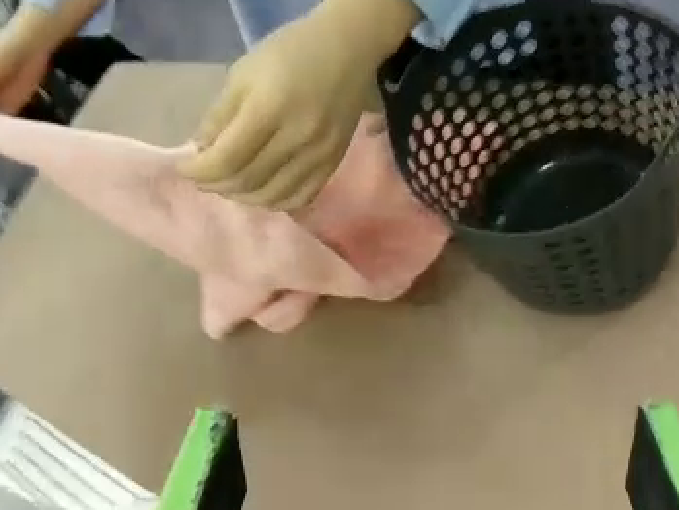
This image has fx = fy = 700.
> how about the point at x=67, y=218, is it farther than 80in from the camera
no
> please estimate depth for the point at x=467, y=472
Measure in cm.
60.0cm
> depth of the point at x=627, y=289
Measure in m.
0.563m
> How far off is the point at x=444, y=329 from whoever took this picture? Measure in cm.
68.0cm
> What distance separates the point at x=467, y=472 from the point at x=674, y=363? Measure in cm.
20.7cm
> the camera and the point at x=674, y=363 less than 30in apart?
yes
